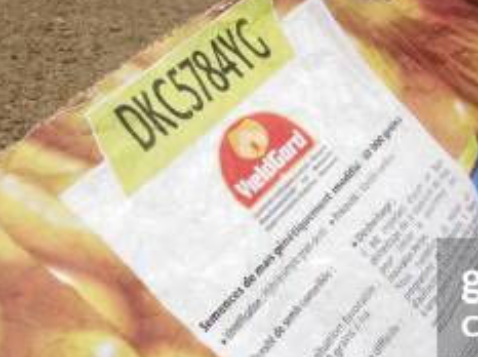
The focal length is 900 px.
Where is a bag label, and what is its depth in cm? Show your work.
Location: (189, 91)
Edges: (107, 159), (275, 17)
Apparent size = sqrt((275 - 107)**2 + (159 - 17)**2) = 220 px
True size ~ 13.3 cm
Depth = focal length * true size / apparent size = 900 * 13.3 / 220 = 54.4 cm
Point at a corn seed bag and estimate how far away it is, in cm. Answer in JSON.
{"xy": [302, 296], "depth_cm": 51.1}
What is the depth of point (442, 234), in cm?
57.7
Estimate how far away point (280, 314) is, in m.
0.50
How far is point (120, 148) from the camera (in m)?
0.51
